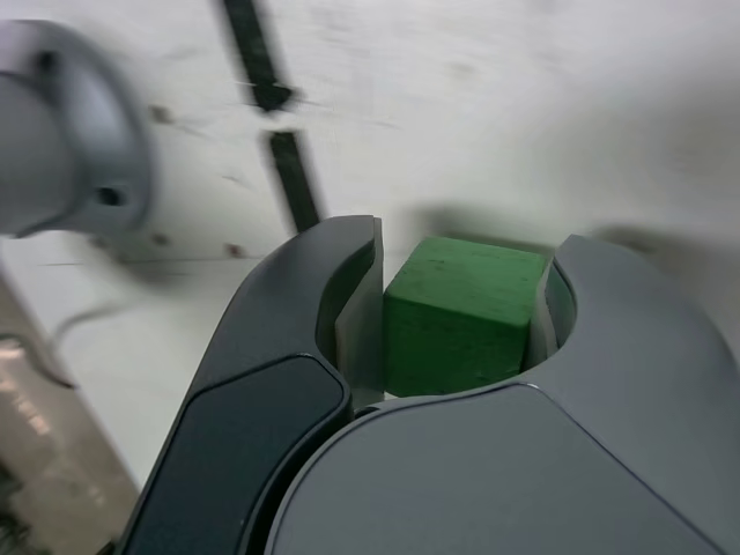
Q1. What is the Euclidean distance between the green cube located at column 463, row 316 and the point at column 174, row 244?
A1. 17.9 centimetres

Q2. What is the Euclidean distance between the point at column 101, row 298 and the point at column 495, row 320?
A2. 27.6 centimetres

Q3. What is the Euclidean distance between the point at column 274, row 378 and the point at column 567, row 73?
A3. 12.0 centimetres

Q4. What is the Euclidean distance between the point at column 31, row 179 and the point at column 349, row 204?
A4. 14.5 centimetres

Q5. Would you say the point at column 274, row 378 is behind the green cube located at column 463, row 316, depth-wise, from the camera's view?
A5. no

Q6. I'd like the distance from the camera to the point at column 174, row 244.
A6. 23.7 centimetres

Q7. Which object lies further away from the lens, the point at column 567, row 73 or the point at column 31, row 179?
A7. the point at column 31, row 179

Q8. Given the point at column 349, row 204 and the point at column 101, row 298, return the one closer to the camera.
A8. the point at column 349, row 204

